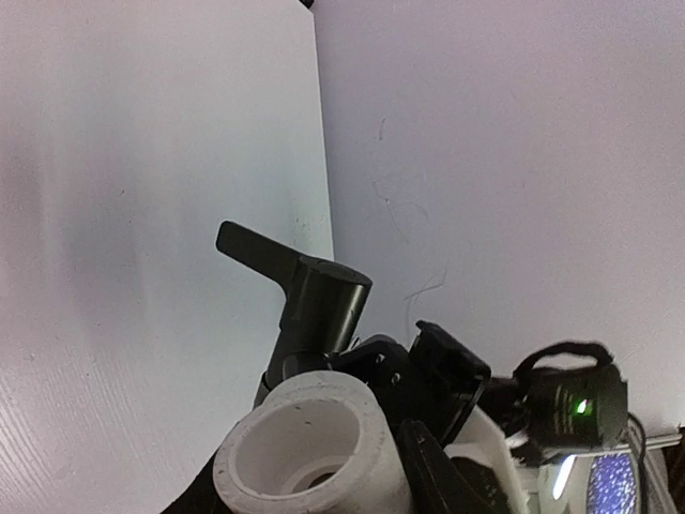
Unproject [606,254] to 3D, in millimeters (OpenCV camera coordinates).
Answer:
(542, 8, 585)

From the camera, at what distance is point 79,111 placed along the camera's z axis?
203 millimetres

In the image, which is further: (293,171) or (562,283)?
(562,283)

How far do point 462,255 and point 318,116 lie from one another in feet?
1.26

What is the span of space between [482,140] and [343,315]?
601mm

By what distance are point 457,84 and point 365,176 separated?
25.5 cm

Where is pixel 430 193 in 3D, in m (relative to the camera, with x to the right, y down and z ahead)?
(0.186, -0.109, 0.673)

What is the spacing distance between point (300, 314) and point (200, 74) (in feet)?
1.02

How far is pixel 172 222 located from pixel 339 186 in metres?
0.46

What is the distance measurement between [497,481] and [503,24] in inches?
28.39

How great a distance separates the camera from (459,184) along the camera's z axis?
653 mm

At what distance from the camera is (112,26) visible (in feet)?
0.71

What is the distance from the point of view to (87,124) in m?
0.21

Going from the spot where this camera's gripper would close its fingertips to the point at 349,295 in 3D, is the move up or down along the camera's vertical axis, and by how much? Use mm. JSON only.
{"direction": "up", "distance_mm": 35}

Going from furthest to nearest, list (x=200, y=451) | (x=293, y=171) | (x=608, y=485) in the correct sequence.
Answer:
(x=608, y=485) > (x=293, y=171) > (x=200, y=451)

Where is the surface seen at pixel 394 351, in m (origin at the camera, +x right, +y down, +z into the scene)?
(0.037, 0.061, 0.212)

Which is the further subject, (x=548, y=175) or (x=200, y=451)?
(x=548, y=175)

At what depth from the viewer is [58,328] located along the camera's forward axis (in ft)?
0.63

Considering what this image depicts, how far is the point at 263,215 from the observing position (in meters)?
0.47

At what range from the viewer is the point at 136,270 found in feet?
0.86

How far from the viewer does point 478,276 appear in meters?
0.68

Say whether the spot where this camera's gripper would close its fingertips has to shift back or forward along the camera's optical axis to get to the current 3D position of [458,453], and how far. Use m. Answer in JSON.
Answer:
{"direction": "forward", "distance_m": 0.061}

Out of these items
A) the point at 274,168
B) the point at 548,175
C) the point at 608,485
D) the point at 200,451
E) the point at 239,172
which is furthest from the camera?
the point at 608,485

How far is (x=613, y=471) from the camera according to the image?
2.07 m

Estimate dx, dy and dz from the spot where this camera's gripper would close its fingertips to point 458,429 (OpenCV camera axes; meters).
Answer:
(0.066, 0.043, 0.076)

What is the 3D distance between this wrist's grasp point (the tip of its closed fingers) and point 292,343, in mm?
48

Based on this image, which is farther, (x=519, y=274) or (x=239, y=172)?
(x=519, y=274)
